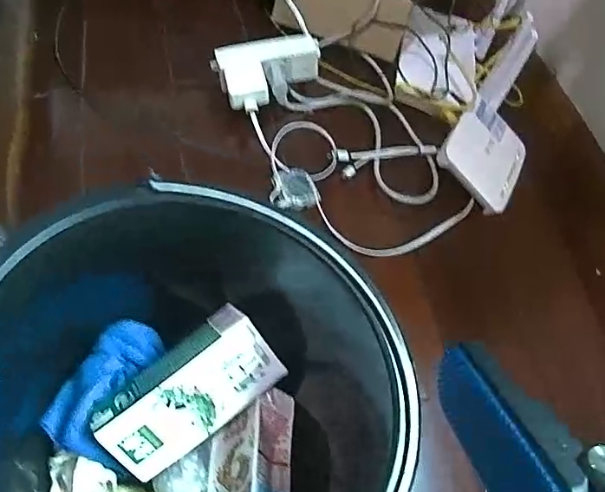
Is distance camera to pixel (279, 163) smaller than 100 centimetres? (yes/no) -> yes
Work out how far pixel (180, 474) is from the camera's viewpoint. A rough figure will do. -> approximately 34 centimetres
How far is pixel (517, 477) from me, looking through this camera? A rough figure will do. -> approximately 8 centimetres
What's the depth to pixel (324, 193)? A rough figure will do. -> approximately 61 centimetres
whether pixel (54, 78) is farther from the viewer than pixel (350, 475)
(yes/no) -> yes
